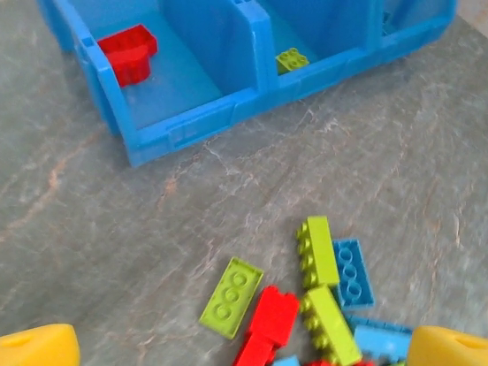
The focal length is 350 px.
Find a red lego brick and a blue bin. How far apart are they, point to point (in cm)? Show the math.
Red lego brick: pixel (276, 311), depth ≈ 28.1 cm
Blue bin: pixel (213, 79), depth ≈ 41.4 cm
Difference in the image plane ≈ 24.7 cm
Depth difference = 41.4 - 28.1 = 13.3 cm
Straight-line distance = √(difference in the image plane² + depth difference²) = √(24.7² + 13.3²) = 28.1 cm
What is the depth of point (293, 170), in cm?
38.2
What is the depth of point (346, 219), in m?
0.364
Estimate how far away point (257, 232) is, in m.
0.343
